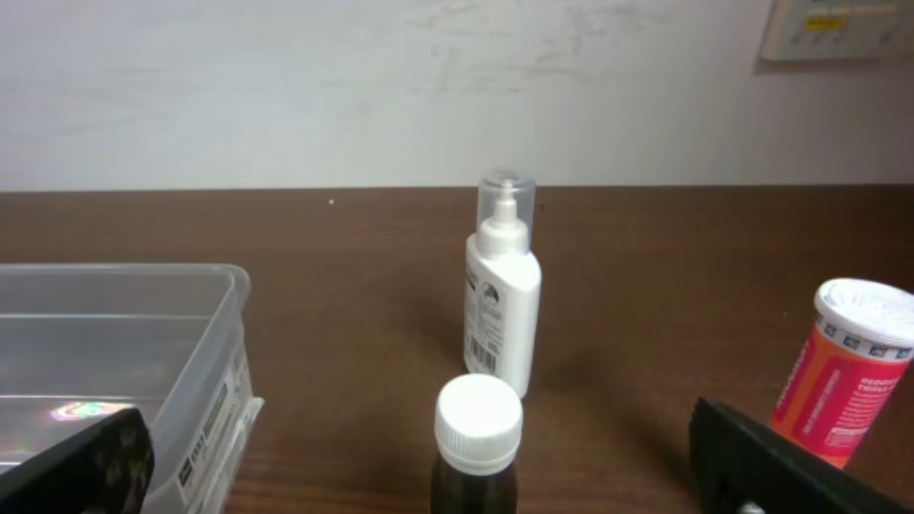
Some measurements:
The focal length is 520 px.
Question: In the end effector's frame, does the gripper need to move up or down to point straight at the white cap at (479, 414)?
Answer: down

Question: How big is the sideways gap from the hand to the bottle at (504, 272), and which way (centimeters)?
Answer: right by 5.6 cm

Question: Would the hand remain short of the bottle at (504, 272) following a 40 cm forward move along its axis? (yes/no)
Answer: no

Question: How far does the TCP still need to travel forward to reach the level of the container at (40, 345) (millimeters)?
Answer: around 194 mm

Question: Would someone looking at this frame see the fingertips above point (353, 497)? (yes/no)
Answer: yes

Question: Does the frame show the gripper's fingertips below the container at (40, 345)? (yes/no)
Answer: yes

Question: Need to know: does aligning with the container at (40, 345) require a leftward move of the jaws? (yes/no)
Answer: yes

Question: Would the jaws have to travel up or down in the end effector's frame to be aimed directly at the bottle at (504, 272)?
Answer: down

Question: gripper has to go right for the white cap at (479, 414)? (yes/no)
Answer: yes

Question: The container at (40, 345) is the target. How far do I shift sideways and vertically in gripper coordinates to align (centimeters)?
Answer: left by 22.6 cm / down by 11.9 cm

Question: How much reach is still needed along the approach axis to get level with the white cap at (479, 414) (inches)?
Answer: around 2.6 in

